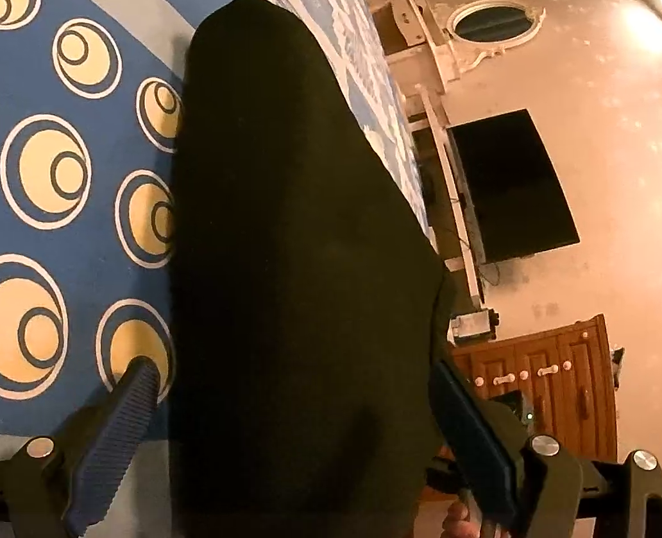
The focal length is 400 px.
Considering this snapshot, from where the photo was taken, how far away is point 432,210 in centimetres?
199.4

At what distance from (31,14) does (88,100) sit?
4.0 cm

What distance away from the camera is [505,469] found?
71 mm

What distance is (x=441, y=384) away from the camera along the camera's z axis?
0.109m

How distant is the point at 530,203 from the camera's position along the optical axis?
70.35 inches

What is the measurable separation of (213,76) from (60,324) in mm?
110

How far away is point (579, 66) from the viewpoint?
84.44 inches

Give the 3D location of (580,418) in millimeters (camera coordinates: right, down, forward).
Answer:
(978, 574, 1225)

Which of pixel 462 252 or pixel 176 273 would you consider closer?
pixel 176 273

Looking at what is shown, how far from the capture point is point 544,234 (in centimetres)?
169.7

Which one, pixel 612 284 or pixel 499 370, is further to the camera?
pixel 612 284

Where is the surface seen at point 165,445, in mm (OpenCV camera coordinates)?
(-54, 59, 113)

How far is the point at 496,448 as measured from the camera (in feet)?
0.254

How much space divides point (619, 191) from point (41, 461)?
8.546ft

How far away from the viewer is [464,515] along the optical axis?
333 millimetres

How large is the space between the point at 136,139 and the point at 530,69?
296.5cm

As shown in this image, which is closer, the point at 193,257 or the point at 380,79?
the point at 193,257
